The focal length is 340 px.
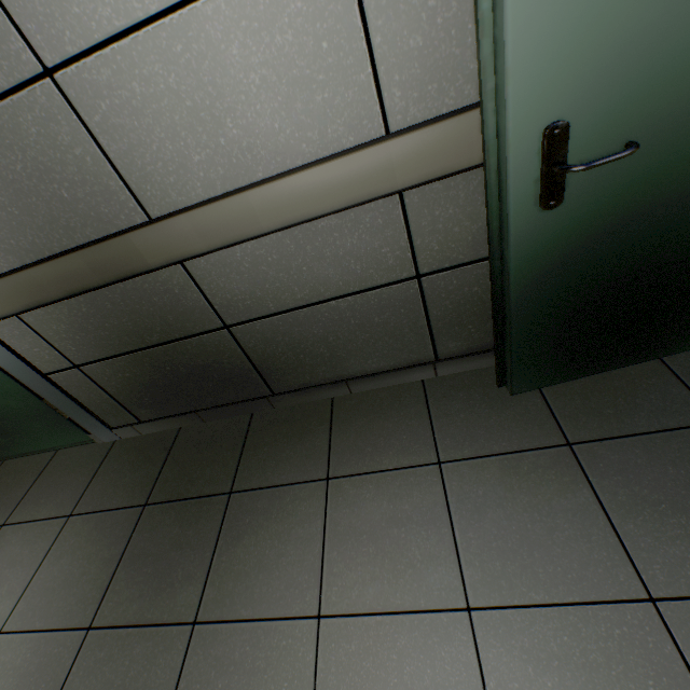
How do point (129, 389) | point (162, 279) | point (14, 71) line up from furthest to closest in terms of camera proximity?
point (129, 389) > point (162, 279) > point (14, 71)

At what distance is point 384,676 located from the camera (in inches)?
40.4

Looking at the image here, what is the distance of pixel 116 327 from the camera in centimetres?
166

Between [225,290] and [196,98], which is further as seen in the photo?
[225,290]

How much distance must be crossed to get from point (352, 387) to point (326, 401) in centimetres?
17

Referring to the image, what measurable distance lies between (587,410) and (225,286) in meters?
1.60

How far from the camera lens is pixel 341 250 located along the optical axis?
1.37 m

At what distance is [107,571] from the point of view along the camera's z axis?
1.57m

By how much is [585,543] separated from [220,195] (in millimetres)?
1673

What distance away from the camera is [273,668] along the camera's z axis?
1122mm

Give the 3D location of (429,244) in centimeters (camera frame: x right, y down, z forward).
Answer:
(33, -39, 135)

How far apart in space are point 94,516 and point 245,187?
1877 mm

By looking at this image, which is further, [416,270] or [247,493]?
[247,493]

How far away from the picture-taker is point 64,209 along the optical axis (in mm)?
1290

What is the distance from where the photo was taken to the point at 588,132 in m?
0.90

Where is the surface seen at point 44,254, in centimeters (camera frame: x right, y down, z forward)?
(-123, -37, 141)

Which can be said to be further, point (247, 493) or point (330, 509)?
point (247, 493)

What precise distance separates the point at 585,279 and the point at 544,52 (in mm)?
701

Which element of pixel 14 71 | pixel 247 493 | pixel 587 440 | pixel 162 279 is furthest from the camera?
pixel 247 493

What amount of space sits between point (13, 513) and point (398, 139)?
286 centimetres

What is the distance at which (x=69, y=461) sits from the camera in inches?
88.1

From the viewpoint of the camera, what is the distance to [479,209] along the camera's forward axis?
1256mm

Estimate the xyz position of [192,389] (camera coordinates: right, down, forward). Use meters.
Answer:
(-0.86, 0.25, 1.94)
